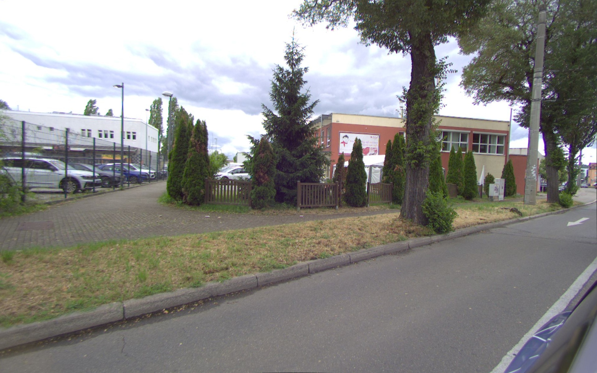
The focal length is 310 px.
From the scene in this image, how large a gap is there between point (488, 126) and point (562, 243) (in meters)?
25.4

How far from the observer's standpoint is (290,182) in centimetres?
1261

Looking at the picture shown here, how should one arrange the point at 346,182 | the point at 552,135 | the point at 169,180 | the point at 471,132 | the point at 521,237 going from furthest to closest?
the point at 471,132, the point at 552,135, the point at 346,182, the point at 169,180, the point at 521,237

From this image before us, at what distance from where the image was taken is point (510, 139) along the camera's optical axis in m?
29.9

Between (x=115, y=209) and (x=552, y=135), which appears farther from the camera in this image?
(x=552, y=135)

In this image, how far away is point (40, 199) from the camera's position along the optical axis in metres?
12.0

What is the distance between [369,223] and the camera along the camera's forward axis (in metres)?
8.27

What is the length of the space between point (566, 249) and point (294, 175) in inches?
333

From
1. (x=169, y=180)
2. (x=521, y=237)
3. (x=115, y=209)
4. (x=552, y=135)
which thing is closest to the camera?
(x=521, y=237)

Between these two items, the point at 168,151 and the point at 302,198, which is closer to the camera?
the point at 302,198

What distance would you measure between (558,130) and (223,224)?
2269 centimetres

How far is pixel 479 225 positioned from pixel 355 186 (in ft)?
16.7

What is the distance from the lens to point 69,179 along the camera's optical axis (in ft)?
40.2

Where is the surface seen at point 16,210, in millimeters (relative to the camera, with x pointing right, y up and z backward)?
(-8043, -760, -8920)

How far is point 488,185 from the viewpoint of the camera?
23861 mm

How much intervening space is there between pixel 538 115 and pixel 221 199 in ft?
59.2

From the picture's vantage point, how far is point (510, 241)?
8.02 meters

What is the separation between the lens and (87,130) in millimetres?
59108

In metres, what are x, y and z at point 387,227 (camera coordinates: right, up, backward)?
(2.34, -1.09, -7.78)

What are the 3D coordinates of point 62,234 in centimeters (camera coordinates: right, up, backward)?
(-505, -108, -670)

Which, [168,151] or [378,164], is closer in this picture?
[168,151]

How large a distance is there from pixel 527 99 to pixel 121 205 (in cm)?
2523

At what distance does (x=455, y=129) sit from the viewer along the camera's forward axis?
94.0 ft
